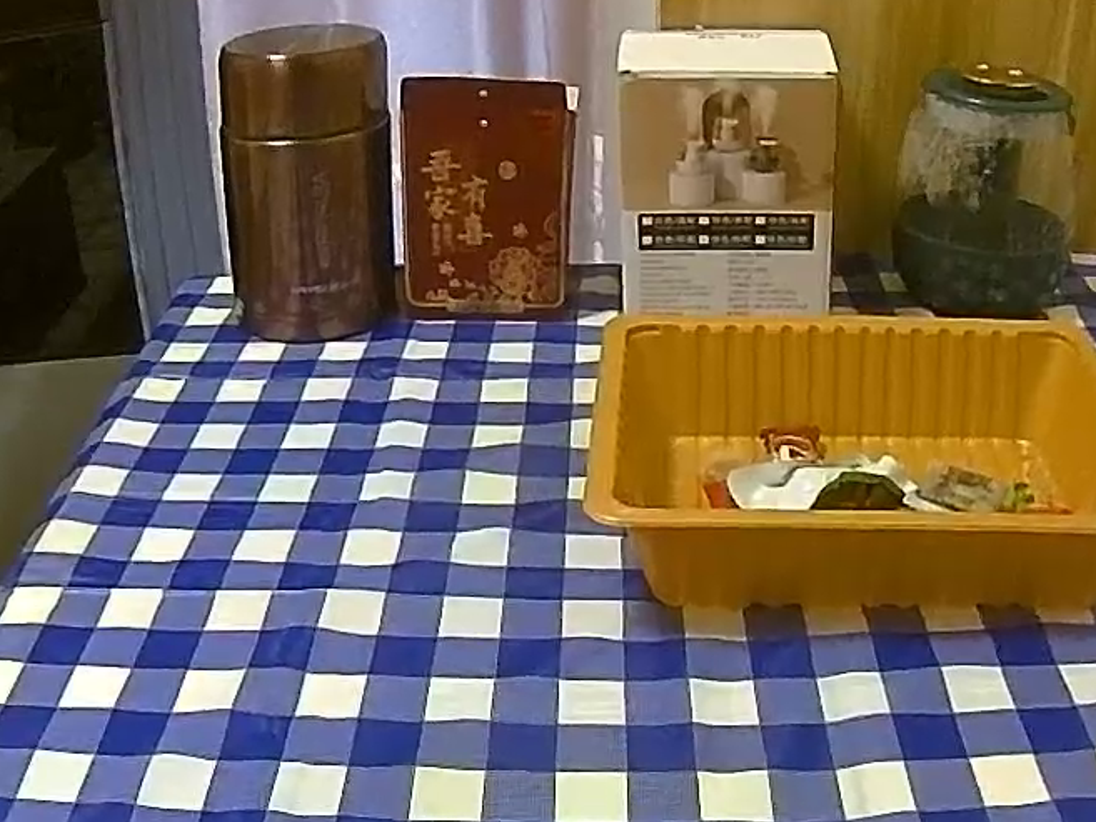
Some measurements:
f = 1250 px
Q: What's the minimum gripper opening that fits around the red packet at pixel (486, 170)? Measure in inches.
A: 4.3 inches.
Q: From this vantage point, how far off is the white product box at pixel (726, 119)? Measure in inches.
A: 28.4 inches.
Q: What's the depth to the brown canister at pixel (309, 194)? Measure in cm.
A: 73.9 centimetres.
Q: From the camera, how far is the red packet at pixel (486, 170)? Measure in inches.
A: 30.0 inches.
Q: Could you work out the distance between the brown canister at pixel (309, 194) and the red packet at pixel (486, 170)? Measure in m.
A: 0.114 metres.
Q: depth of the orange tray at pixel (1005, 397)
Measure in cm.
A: 70.1 centimetres.
